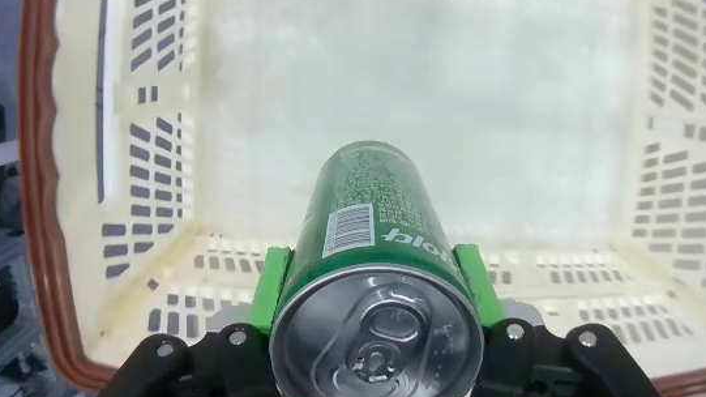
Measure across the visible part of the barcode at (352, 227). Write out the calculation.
Actual size ≈ 1.3 cm
Opposite edges: (325, 234), (373, 222)
Apparent size = √((373 − 325)² + (234 − 222)²) = 49 px
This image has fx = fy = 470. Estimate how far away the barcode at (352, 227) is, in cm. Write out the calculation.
Depth = focal length × actual size ÷ apparent size = 470 × 1.3 ÷ 49 = 12.5 cm
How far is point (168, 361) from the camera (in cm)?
9.1
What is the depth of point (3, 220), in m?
1.29
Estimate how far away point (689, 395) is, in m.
0.17
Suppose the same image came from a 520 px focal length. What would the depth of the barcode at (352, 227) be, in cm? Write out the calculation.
Depth = focal length × actual size ÷ apparent size = 520 × 1.3 ÷ 49 = 13.8 cm
